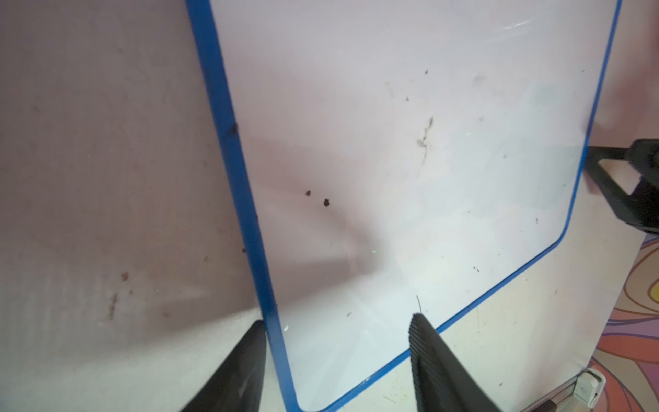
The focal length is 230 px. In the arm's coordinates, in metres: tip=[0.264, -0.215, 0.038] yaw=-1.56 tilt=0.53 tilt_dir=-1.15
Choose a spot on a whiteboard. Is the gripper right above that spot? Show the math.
Whiteboard: pixel (410, 119)
Spot straight below the gripper: (305, 296)
Gap right in the image ≈ 0.054 m
Gap up in the image ≈ 0.081 m
Image right, in the arm's axes = (cos(yaw), sin(yaw)) = (cos(-1.56), sin(-1.56)) = (0.011, -1.000)
Image up, in the arm's axes = (-sin(yaw), cos(yaw)) = (1.000, 0.011)
Move = gap right · image right + gap up · image up = 0.054 · (0.011, -1.000) + 0.081 · (1.000, 0.011) = (0.082, -0.053) m
New position = tip + move = (0.264, -0.215) + (0.082, -0.053) = (0.346, -0.268) m
Distance to move = √(0.082² + (-0.053)²) = 0.098 m
Lined up (within 0.02 m)? 0.098 ≥ 0.02, so no
